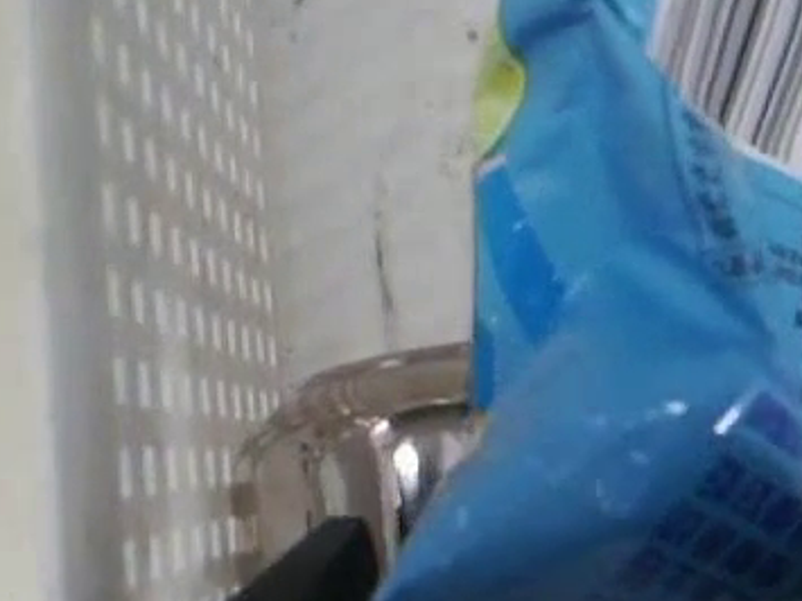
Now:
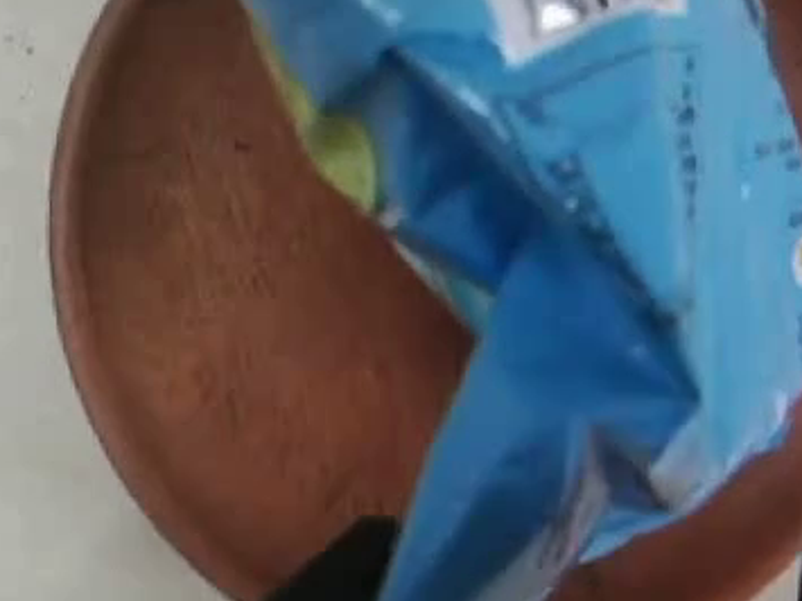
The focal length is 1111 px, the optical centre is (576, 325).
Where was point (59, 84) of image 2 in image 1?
out of view
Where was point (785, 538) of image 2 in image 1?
out of view
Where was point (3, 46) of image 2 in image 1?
out of view
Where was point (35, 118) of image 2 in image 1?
out of view
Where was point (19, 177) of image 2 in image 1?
out of view
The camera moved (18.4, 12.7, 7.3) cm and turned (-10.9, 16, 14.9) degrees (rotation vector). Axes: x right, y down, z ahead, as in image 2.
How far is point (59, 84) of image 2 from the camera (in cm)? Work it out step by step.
In image 1: out of view, so can't triangulate
Estimated depth ≈ 18.1 cm
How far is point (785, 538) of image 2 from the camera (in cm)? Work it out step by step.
In image 1: out of view, so can't triangulate
Estimated depth ≈ 21.0 cm
